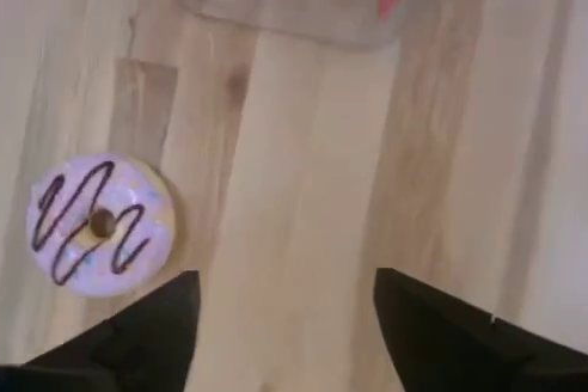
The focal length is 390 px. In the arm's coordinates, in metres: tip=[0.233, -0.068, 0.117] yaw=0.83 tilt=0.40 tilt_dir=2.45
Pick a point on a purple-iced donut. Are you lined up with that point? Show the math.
Purple-iced donut: pixel (103, 224)
Where the gripper would land: (278, 260)
Offset right in the picture ≈ -0.101 m
Offset up in the picture ≈ 0.023 m
Picture right, in the arm's axes = (cos(yaw), sin(yaw)) = (cos(0.83), sin(0.83)) = (0.675, 0.738)
Picture up, in the arm's axes = (-sin(yaw), cos(yaw)) = (-0.738, 0.675)
Move = offset right × picture right + offset up × picture up = -0.101 × (0.675, 0.738) + 0.023 × (-0.738, 0.675) = (-0.085, -0.059) m
New position = tip + move = (0.233, -0.068) + (-0.085, -0.059) = (0.148, -0.127) m
Length of the move = √((-0.085)² + (-0.059)²) = 0.103 m
Lined up (within 0.02 m)? 0.103 ≥ 0.02, so no
